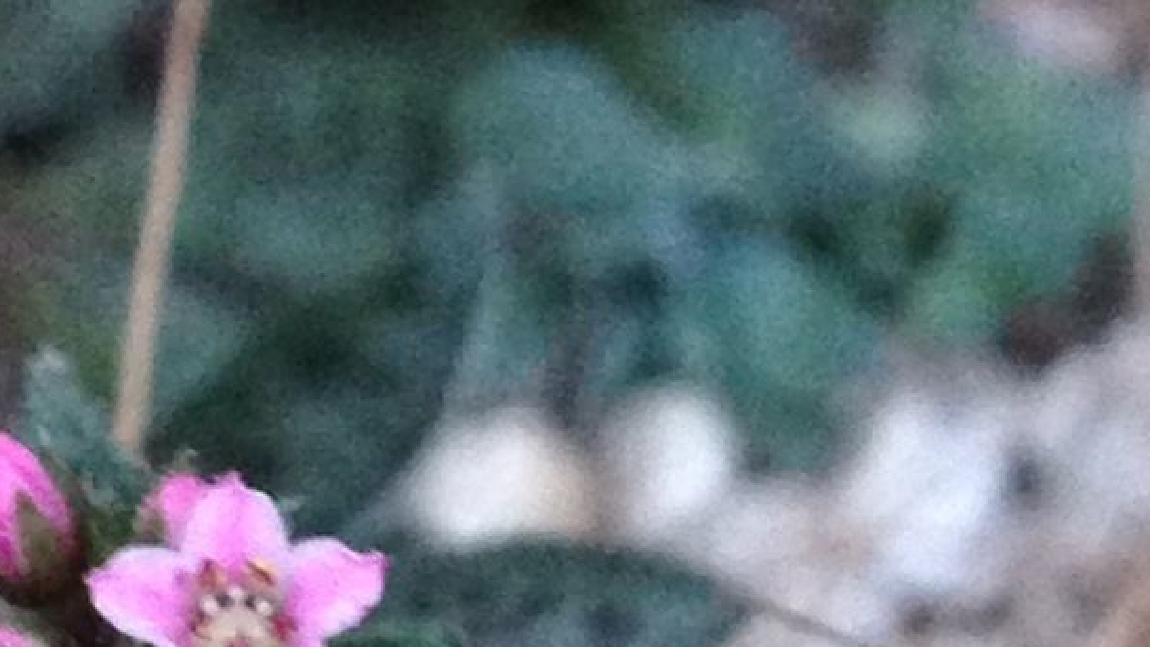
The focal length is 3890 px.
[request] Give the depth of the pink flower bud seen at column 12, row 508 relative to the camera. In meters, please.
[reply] approximately 0.148 m
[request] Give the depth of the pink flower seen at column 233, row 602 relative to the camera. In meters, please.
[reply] approximately 0.144 m
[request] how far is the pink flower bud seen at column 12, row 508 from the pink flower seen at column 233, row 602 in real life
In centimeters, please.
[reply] approximately 1.0 cm
